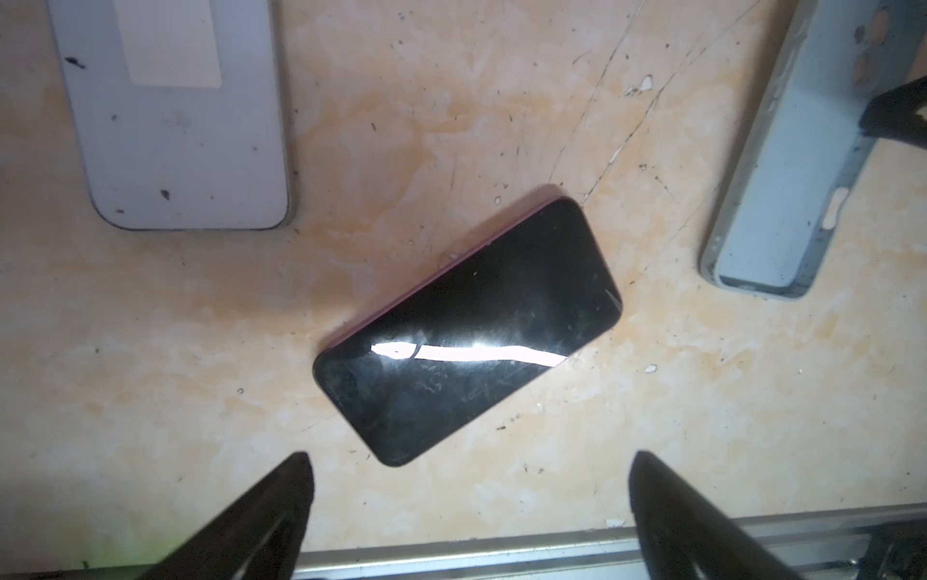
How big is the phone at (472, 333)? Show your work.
Actual span: about 14.5 cm
Endpoints: (346, 417), (599, 251)
Span in the image = sqrt((599 - 346)^2 + (417 - 251)^2) = 303 px
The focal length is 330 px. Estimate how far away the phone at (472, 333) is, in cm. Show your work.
Depth = focal length * actual span / span in the image = 330 * 14.5 / 303 = 15.8 cm
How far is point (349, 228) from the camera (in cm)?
14.7
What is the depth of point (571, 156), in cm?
15.7
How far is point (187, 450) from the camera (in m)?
0.156
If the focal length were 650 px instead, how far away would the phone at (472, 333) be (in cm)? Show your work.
Depth = focal length * actual span / span in the image = 650 * 14.5 / 303 = 31.1 cm
